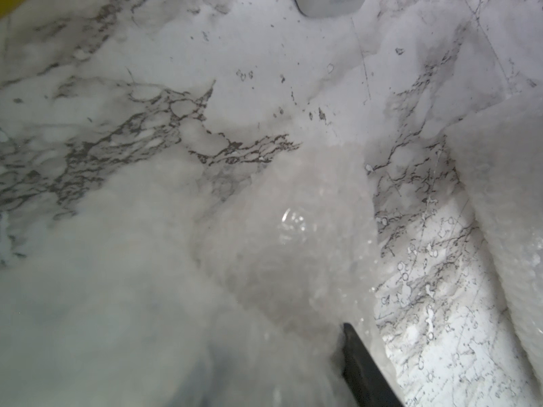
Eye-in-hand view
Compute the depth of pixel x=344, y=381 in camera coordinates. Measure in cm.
6.7 cm
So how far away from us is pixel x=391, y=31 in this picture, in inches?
6.3 in
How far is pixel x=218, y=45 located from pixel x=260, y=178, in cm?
7.0 cm
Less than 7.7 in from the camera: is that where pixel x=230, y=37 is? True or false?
True
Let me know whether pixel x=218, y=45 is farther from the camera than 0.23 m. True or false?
False
